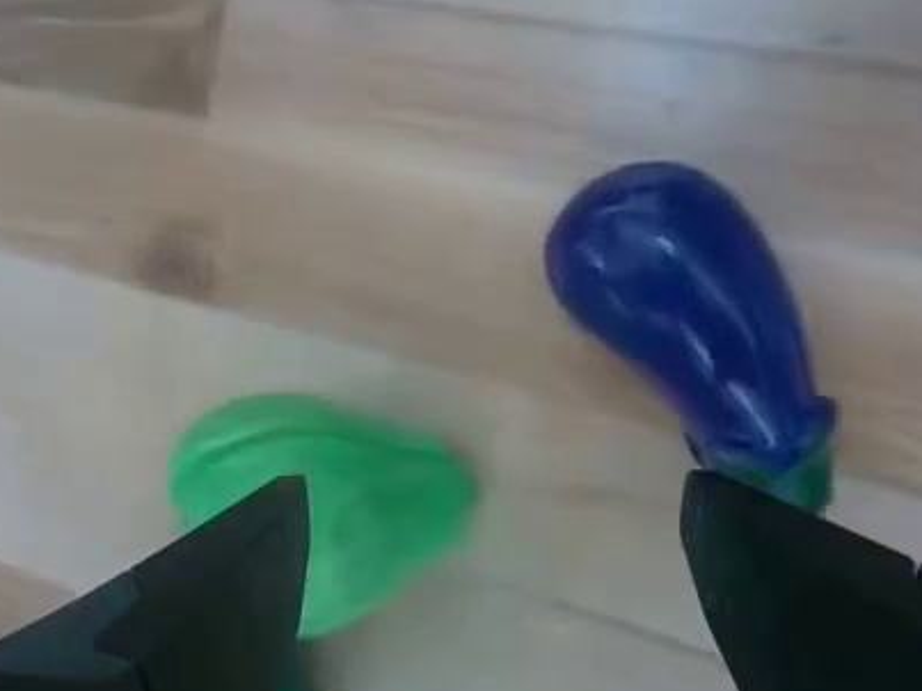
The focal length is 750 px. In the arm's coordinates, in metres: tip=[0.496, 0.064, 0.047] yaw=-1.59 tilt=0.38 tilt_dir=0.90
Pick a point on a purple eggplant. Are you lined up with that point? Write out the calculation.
Purple eggplant: pixel (694, 319)
Spot straight below the gripper: (552, 426)
Gap right in the picture ≈ 0.027 m
Gap up in the picture ≈ 0.026 m
Picture right, in the arm's axes = (cos(yaw), sin(yaw)) = (cos(-1.59), sin(-1.59)) = (-0.019, -1.000)
Picture up, in the arm's axes = (-sin(yaw), cos(yaw)) = (1.000, -0.019)
Move = gap right · picture right + gap up · picture up = 0.027 · (-0.019, -1.000) + 0.026 · (1.000, -0.019) = (0.025, -0.027) m
Target = tip + move = (0.496, 0.064) + (0.025, -0.027) = (0.521, 0.037) m
Distance to move = √(0.025² + (-0.027)²) = 0.037 m
Lined up (within 0.02 m)? 0.037 ≥ 0.02, so no
